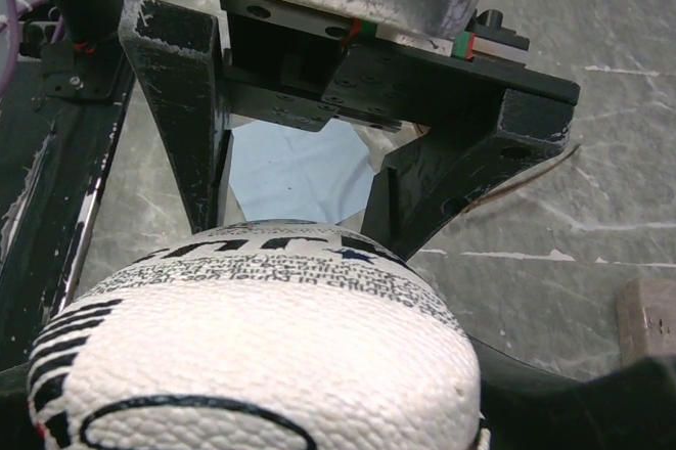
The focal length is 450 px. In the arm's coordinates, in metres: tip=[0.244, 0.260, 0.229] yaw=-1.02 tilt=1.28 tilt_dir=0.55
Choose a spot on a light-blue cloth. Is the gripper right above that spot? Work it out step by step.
Light-blue cloth: pixel (302, 173)
Going straight down, the gripper lands at: (291, 299)
Error right in the picture ~ 0.001 m
Error up in the picture ~ 0.188 m
Picture right, in the arm's axes = (cos(yaw), sin(yaw)) = (cos(-1.02), sin(-1.02)) = (0.523, -0.852)
Picture up, in the arm's axes = (-sin(yaw), cos(yaw)) = (0.852, 0.523)
Move = error right * picture right + error up * picture up = 0.001 * (0.523, -0.852) + 0.188 * (0.852, 0.523) = (0.161, 0.097) m
Goal = tip + move = (0.244, 0.260) + (0.161, 0.097) = (0.405, 0.357) m
Distance to move = sqrt(0.161**2 + 0.097**2) = 0.188 m
Lined up (within 0.02 m)? 0.188 >= 0.02, so no
